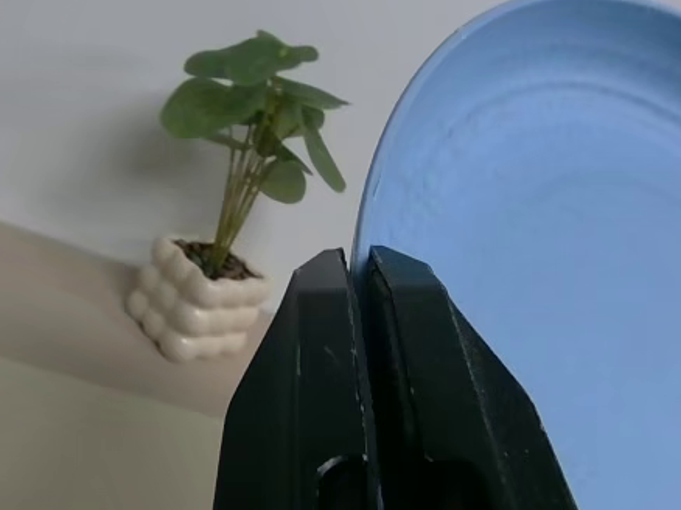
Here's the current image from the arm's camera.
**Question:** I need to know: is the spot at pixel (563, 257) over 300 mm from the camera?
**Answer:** No

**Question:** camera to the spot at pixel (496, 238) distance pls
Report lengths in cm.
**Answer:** 14.1 cm

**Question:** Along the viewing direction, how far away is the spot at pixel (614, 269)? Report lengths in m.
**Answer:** 0.154 m

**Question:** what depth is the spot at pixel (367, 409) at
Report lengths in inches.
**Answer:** 2.6 in

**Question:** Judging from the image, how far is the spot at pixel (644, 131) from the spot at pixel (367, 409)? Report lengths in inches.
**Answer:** 5.5 in

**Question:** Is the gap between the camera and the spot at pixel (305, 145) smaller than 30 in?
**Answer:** Yes

